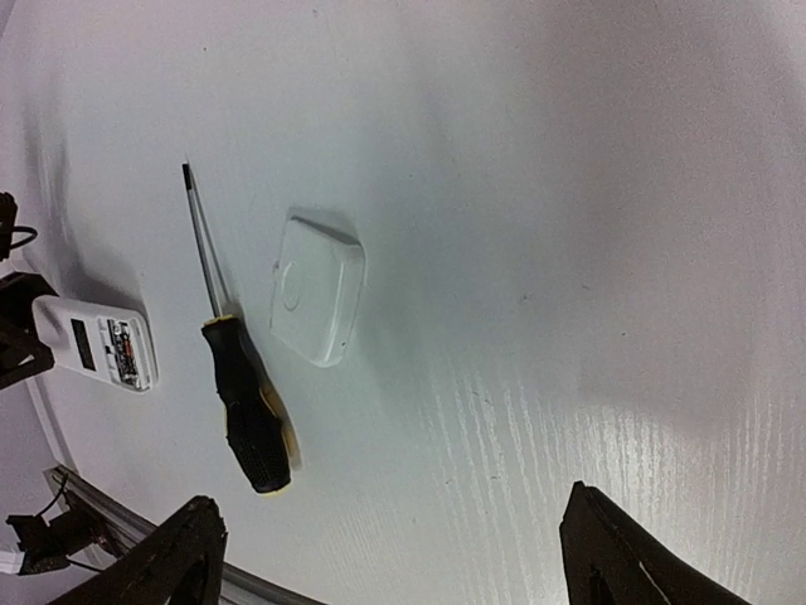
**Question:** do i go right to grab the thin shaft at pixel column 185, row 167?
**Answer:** no

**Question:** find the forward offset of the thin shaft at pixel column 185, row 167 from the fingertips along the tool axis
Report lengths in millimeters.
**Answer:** 135 mm

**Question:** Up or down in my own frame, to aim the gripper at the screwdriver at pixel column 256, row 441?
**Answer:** down

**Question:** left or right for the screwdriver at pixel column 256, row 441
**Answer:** left

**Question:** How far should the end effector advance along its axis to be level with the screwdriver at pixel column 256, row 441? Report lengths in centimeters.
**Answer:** 7 cm

